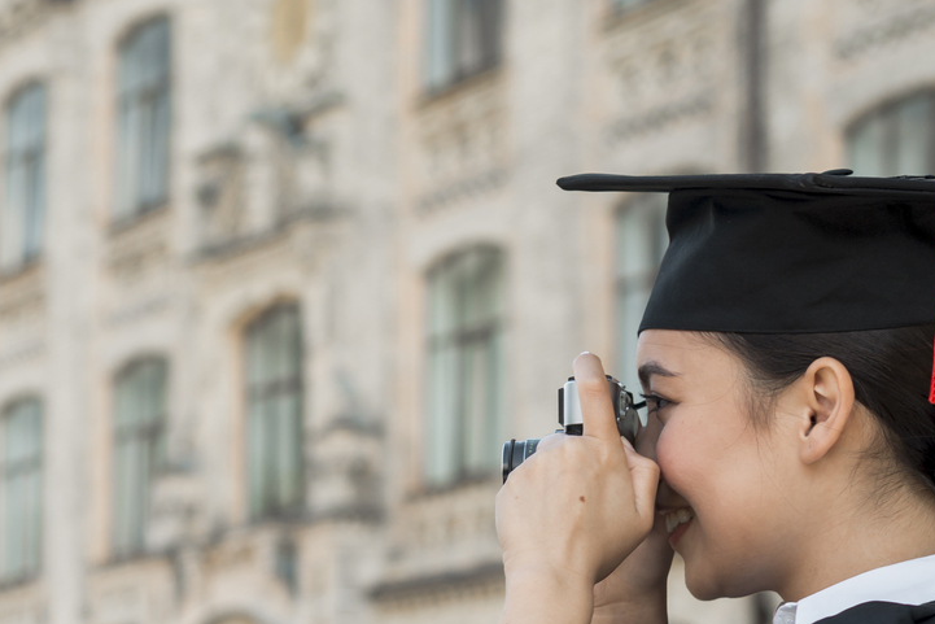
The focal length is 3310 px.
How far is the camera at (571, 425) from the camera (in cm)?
192.0
